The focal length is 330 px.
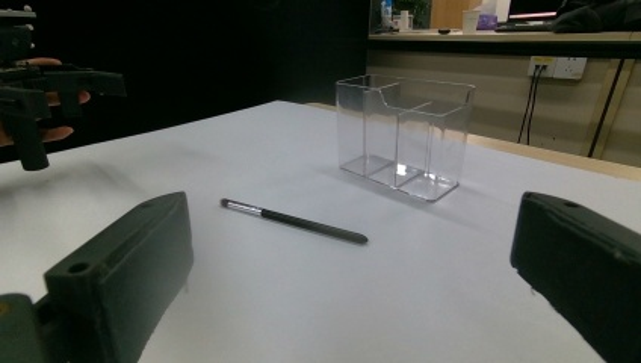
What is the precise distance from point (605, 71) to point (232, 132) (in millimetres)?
1304

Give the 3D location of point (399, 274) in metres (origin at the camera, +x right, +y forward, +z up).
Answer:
(0.055, 0.227, -0.065)

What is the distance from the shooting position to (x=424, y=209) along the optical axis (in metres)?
0.30

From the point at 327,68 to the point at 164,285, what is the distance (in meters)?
1.35

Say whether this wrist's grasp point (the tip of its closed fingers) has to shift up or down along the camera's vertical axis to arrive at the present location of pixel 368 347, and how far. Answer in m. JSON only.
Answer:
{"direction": "down", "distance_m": 0.084}

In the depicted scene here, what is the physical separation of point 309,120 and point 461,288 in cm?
41.7

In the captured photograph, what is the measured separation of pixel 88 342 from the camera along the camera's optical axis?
5.1 centimetres

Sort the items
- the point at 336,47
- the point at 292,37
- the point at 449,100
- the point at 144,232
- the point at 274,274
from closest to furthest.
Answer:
the point at 144,232
the point at 274,274
the point at 449,100
the point at 292,37
the point at 336,47

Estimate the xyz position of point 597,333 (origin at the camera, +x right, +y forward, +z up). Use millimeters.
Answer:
(55, 64, -30)

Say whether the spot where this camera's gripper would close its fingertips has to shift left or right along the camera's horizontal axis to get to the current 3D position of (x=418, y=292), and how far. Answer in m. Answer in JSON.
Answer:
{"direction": "right", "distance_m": 0.054}

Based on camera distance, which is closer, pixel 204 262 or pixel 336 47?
pixel 204 262

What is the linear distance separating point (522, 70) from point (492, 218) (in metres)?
1.27

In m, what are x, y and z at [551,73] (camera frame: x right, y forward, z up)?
(0.848, 1.197, 0.395)

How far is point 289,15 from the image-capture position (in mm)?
1161

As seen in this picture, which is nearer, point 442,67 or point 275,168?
point 275,168

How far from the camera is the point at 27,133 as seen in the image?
354 millimetres

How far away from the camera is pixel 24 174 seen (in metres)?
0.42

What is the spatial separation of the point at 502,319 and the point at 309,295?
0.381 feet

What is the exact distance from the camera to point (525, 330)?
7.12 inches

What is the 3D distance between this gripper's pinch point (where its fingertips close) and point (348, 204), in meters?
0.20

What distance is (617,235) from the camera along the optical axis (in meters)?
0.06

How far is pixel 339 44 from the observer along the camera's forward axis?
1352 mm

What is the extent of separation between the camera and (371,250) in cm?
25.2

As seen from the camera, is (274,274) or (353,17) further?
(353,17)

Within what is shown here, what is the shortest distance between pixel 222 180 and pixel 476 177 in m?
0.28

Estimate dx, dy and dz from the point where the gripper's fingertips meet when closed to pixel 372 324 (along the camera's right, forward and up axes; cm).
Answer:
(2.2, 8.0, -7.8)

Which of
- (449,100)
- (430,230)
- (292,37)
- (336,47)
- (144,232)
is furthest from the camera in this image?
(336,47)
